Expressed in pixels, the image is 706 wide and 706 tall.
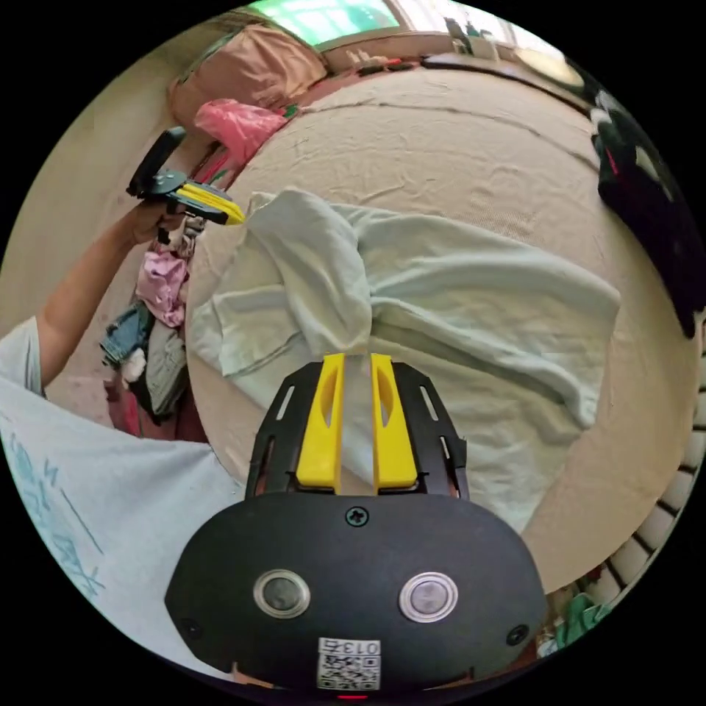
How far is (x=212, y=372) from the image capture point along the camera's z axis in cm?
28.8

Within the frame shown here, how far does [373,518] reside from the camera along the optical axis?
43mm

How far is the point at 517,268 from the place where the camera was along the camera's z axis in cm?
14.4

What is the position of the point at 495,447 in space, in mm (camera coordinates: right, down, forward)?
(124, 76, 142)

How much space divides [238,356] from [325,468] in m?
0.235

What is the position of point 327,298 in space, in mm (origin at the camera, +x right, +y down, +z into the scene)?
(-23, -59, 197)

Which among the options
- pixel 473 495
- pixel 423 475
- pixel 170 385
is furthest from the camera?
pixel 170 385

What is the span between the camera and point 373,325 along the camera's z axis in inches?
7.57

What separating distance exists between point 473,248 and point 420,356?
117 millimetres

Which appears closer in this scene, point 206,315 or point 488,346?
point 488,346

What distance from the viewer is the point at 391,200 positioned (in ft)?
0.658

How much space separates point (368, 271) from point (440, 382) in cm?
12.8

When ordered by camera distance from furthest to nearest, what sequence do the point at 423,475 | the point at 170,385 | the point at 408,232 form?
the point at 170,385, the point at 408,232, the point at 423,475

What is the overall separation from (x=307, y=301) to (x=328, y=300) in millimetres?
25

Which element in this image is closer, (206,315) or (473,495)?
(473,495)

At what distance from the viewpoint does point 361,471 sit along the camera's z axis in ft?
0.607

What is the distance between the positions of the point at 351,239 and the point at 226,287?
224 millimetres

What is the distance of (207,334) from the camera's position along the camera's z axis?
0.283m

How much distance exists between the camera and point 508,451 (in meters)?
0.137

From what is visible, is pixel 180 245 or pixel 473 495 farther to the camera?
pixel 180 245

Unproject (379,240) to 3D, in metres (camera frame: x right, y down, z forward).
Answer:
(0.030, -0.124, 0.197)

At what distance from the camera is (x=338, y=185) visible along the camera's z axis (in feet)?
0.757
